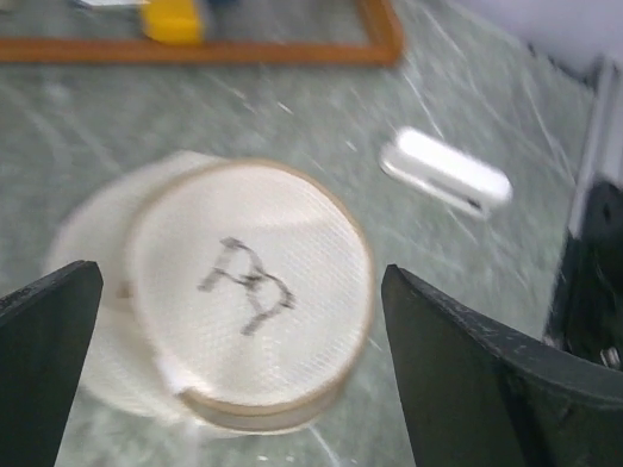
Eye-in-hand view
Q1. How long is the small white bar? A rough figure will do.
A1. 11 cm

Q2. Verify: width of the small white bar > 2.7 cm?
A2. yes

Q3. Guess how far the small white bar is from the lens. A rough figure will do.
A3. 42 cm

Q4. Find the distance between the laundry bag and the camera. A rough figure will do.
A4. 31 cm

